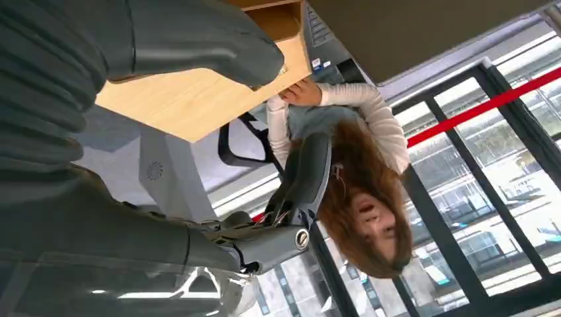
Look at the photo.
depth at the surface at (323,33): 51 centimetres
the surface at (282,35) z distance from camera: 29 centimetres
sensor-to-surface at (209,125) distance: 67 centimetres
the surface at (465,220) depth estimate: 285 centimetres
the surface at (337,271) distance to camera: 312 centimetres
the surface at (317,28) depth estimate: 49 centimetres
